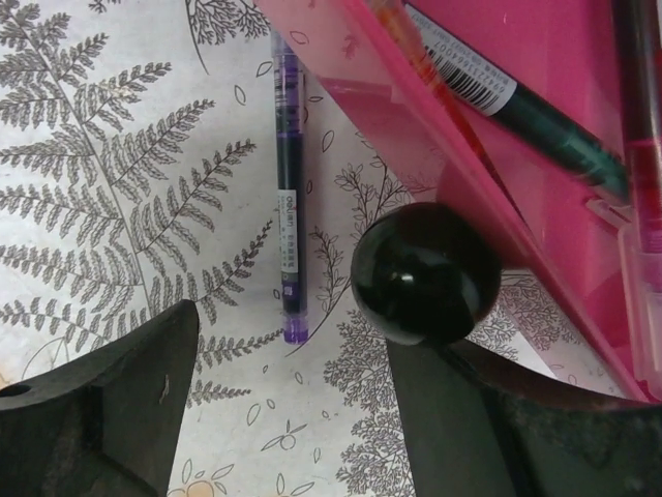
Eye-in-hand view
The width across the black knob works out to 1.1 inches.
For the black knob versus the purple pen at pixel (x=287, y=66), closer to the camera is the black knob.
Measured point to point, the purple pen at pixel (x=287, y=66) and the black knob at pixel (x=426, y=266) are 3.8 inches apart.
